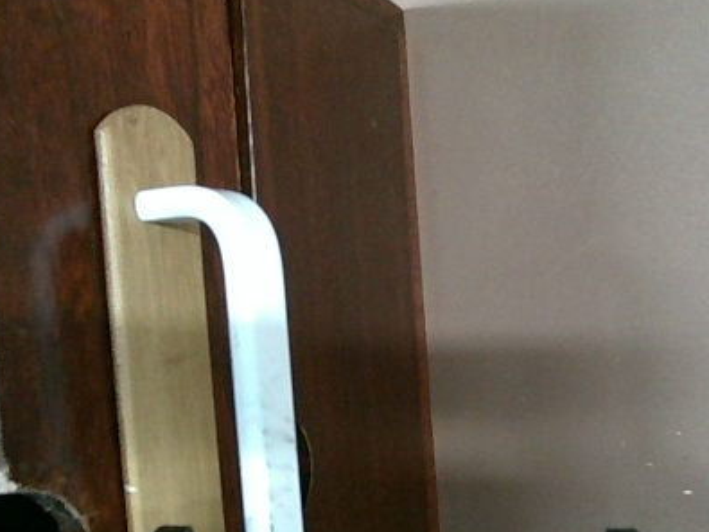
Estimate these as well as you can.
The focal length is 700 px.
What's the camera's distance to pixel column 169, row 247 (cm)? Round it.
About 18 centimeters
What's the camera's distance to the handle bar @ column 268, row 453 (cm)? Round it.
About 16 centimeters
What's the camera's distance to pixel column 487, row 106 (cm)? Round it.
About 29 centimeters
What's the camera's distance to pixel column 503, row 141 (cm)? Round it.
About 29 centimeters
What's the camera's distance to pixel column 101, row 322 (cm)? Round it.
About 17 centimeters
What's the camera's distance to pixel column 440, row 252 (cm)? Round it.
About 30 centimeters
